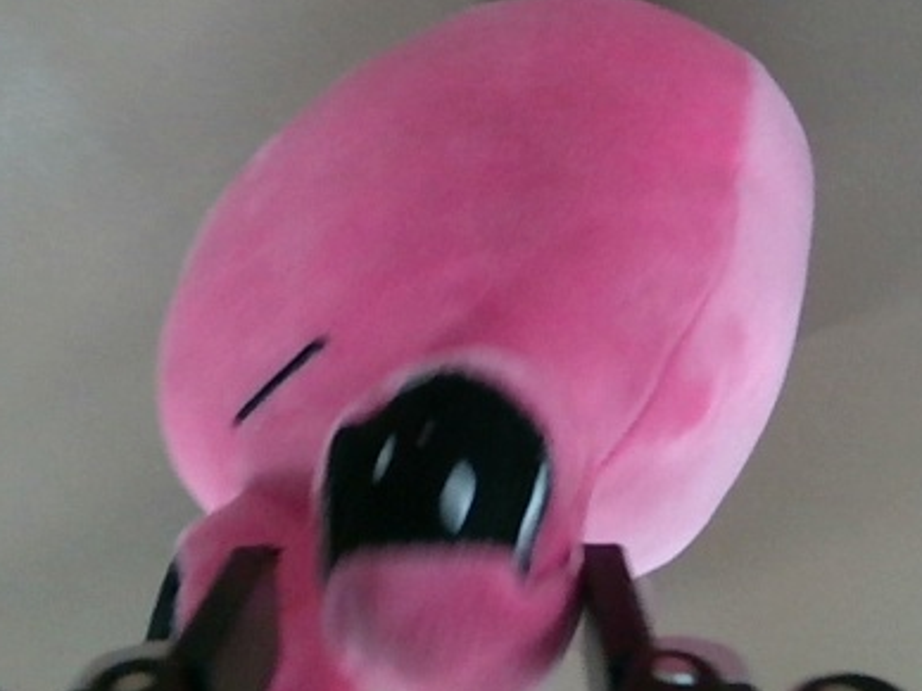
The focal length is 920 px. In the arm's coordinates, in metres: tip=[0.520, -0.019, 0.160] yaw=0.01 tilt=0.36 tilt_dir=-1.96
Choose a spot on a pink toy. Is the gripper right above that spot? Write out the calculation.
Pink toy: at (485, 314)
Where the gripper would land: (427, 587)
Gap right in the picture: about 0.008 m
Gap up in the picture: about 0.047 m
Picture right, in the arm's axes = (cos(yaw), sin(yaw)) = (cos(0.01), sin(0.01)) = (1.000, 0.010)
Picture up, in the arm's axes = (-sin(yaw), cos(yaw)) = (-0.010, 1.000)
Move = gap right * picture right + gap up * picture up = 0.008 * (1.000, 0.010) + 0.047 * (-0.010, 1.000) = (0.008, 0.047) m
New position = tip + move = (0.520, -0.019) + (0.008, 0.047) = (0.528, 0.028) m
Length of the move = sqrt(0.008^2 + 0.047^2) = 0.048 m
Lined up (within 0.02 m)? 0.048 >= 0.02, so no
